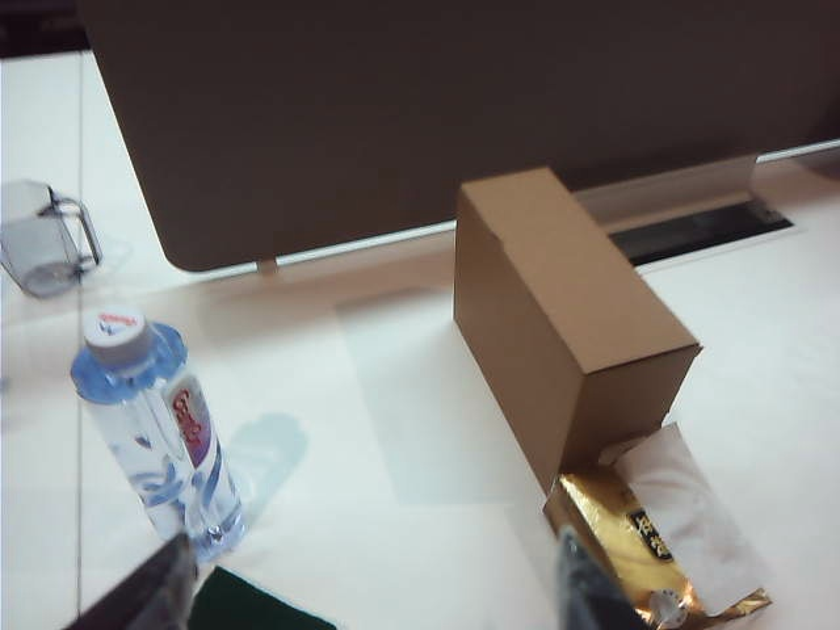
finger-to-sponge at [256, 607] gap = 15.0 in
